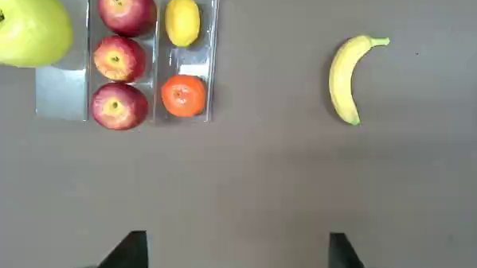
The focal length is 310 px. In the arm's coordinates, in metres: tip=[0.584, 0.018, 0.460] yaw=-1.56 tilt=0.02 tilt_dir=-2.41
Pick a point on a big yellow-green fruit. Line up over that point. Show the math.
Big yellow-green fruit: at (32, 19)
Going straight down, the gripper lands at: (252, 129)
Offset right in the picture ≈ -0.260 m
Offset up in the picture ≈ 0.162 m
Picture right, in the arm's axes = (cos(yaw), sin(yaw)) = (cos(-1.56), sin(-1.56)) = (0.011, -1.000)
Picture up, in the arm's axes = (-sin(yaw), cos(yaw)) = (1.000, 0.011)
Move = offset right * picture right + offset up * picture up = -0.260 * (0.011, -1.000) + 0.162 * (1.000, 0.011) = (0.159, 0.262) m
Target = tip + move = (0.584, 0.018) + (0.159, 0.262) = (0.743, 0.280) m
Length of the move = sqrt(0.159^2 + 0.262^2) = 0.306 m
Lined up before the move (within 0.02 m)? 0.306 >= 0.02, so no
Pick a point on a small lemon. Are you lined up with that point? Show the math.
Small lemon: at (181, 20)
Going straight down, the gripper lands at: (252, 129)
Offset right in the picture ≈ -0.114 m
Offset up in the picture ≈ 0.192 m
Picture right, in the arm's axes = (cos(yaw), sin(yaw)) = (cos(-1.56), sin(-1.56)) = (0.011, -1.000)
Picture up, in the arm's axes = (-sin(yaw), cos(yaw)) = (1.000, 0.011)
Move = offset right * picture right + offset up * picture up = -0.114 * (0.011, -1.000) + 0.192 * (1.000, 0.011) = (0.191, 0.116) m
Target = tip + move = (0.584, 0.018) + (0.191, 0.116) = (0.775, 0.134) m
Length of the move = sqrt(0.191^2 + 0.116^2) = 0.223 m
Lined up (within 0.02 m)? 0.223 >= 0.02, so no
